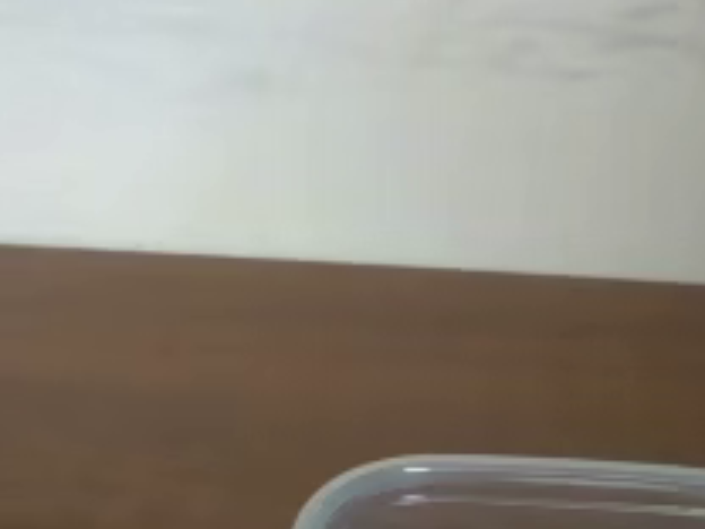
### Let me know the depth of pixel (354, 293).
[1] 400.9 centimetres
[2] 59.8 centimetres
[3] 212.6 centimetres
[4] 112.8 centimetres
[2] 59.8 centimetres

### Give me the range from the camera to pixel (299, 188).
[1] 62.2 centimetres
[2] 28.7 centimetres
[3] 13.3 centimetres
[1] 62.2 centimetres

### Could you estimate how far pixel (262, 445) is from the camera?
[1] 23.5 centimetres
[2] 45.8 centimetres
[2] 45.8 centimetres

